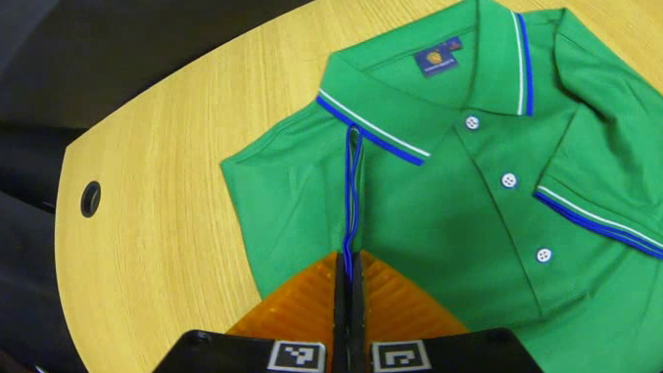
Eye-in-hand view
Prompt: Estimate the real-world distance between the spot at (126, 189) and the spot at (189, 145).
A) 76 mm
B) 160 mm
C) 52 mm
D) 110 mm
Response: D

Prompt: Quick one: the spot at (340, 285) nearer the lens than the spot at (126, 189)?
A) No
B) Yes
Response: B

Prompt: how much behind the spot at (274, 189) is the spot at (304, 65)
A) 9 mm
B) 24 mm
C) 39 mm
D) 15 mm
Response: C

